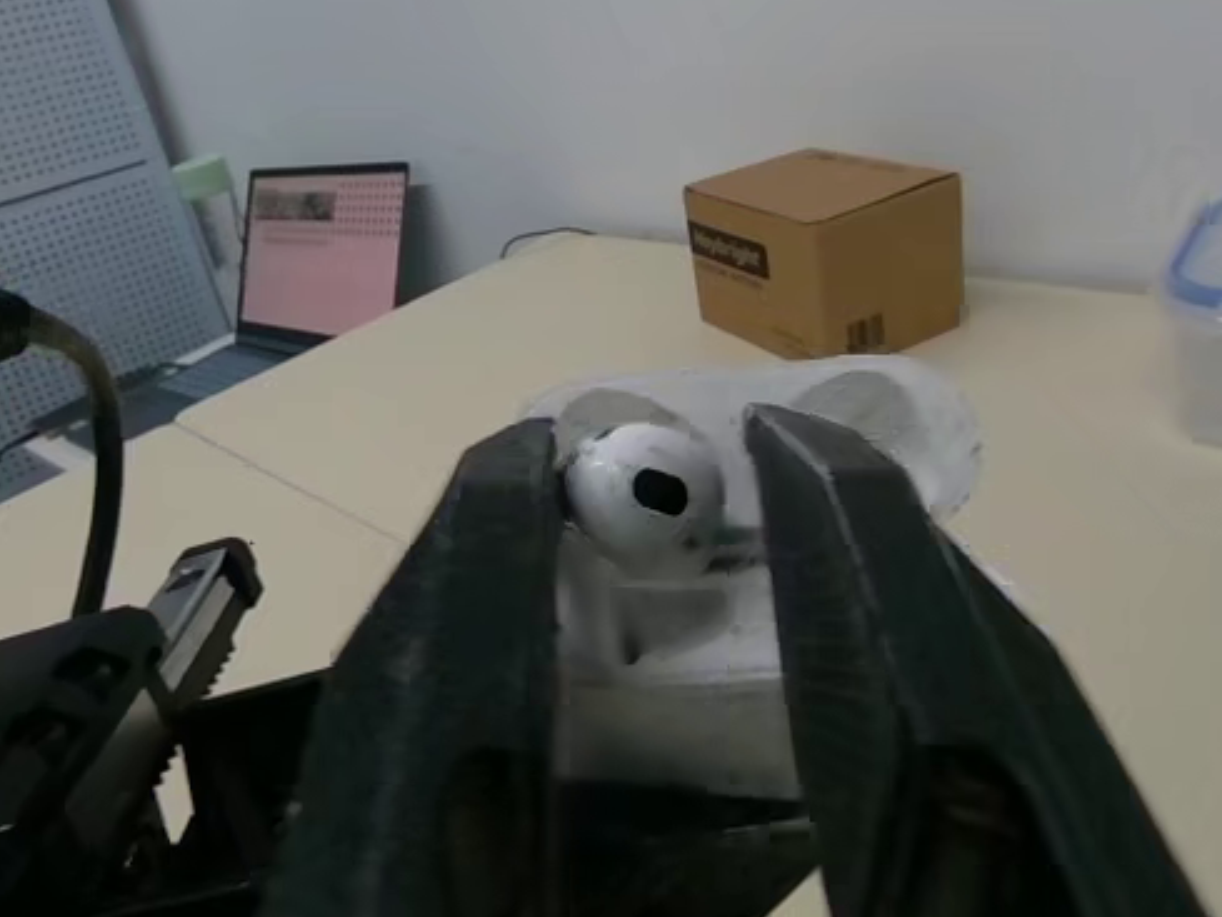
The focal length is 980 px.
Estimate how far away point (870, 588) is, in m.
0.066
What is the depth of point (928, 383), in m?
0.118
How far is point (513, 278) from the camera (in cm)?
87.4
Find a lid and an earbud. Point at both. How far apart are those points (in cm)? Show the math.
Lid: at (810, 183), depth: about 64.6 cm
Earbud: at (645, 483), depth: about 9.1 cm
Difference in the image plane: about 19.5 cm
Depth difference = 64.6 - 9.1 = 55.5 cm
Straight-line distance = sqrt(difference in the image plane^2 + depth difference^2) = sqrt(19.5^2 + 55.5^2) = 58.8 cm
